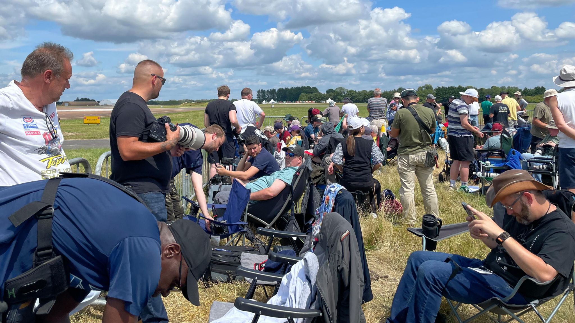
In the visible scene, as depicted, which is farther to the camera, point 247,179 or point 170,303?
point 247,179

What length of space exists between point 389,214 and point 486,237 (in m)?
3.04

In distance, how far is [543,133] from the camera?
7.57m

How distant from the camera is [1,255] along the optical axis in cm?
163

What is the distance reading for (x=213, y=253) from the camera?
412 centimetres

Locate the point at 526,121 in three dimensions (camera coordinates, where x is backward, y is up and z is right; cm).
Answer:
(-1118, 106, 638)

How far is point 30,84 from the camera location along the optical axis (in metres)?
2.60

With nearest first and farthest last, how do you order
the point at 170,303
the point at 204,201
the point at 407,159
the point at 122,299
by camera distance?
the point at 122,299, the point at 170,303, the point at 204,201, the point at 407,159

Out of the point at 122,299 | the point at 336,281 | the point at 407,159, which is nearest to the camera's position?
the point at 122,299

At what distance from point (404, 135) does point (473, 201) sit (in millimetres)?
2006

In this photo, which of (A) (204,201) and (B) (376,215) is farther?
(B) (376,215)

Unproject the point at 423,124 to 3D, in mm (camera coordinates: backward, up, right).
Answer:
(-5449, 481, 1769)

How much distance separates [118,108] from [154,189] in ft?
2.12

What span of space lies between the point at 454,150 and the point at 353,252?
5313mm

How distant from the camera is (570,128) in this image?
4.24m

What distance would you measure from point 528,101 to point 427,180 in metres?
40.1

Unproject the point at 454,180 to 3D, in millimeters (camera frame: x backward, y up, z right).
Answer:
(-7520, -351, 3012)

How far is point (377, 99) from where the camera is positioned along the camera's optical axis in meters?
11.7

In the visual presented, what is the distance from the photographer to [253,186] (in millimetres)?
5152

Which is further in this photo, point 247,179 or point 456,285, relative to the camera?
point 247,179

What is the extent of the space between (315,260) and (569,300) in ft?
7.32

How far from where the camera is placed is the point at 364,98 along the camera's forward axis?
74.6 meters

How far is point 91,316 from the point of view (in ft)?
10.9
